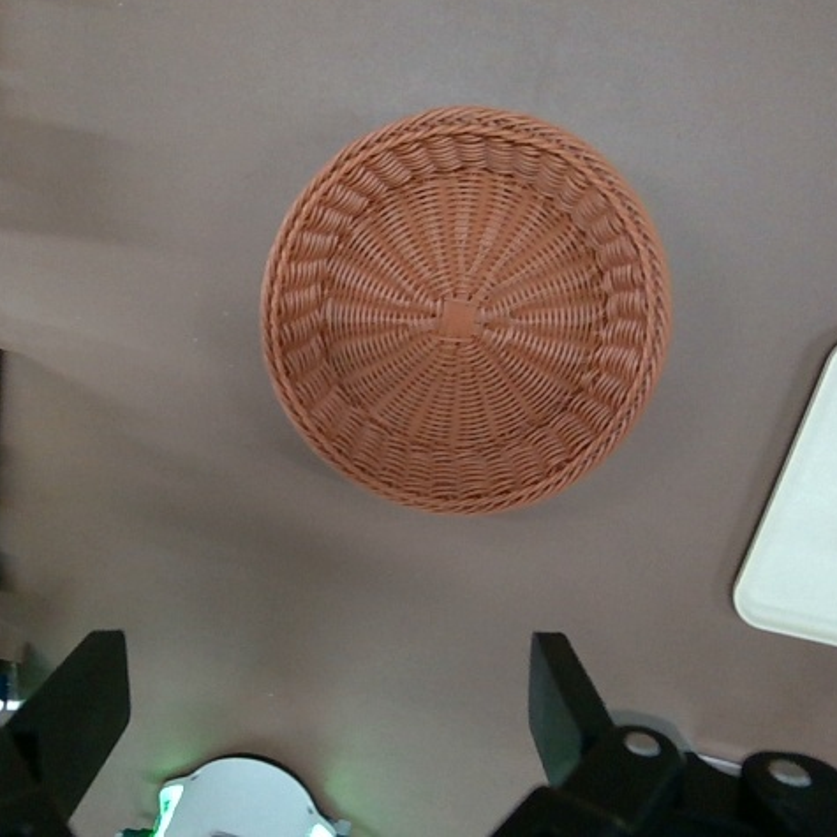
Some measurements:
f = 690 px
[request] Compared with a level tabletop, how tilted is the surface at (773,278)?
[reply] Approximately 0 degrees.
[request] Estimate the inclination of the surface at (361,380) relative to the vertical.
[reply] Approximately 88 degrees.
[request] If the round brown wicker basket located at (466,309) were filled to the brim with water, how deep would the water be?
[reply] Approximately 49 mm.
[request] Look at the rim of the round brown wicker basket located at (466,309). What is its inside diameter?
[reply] Approximately 273 mm.
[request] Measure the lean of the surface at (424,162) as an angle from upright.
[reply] Approximately 34 degrees.
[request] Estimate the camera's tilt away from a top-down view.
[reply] Approximately 17 degrees.
